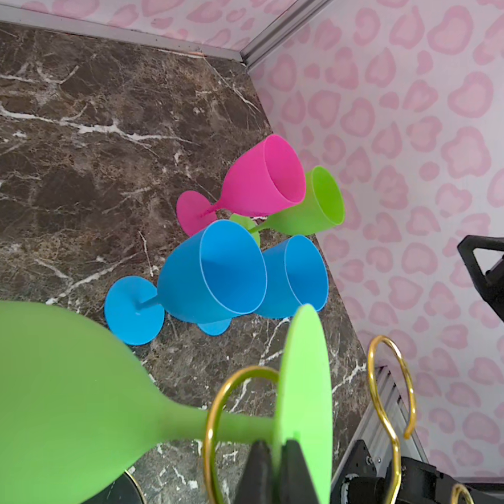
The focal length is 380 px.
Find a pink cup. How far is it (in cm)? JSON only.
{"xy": [265, 178], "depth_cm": 43.4}
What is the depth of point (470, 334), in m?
0.79
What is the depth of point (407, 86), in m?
0.72
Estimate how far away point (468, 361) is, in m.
0.80
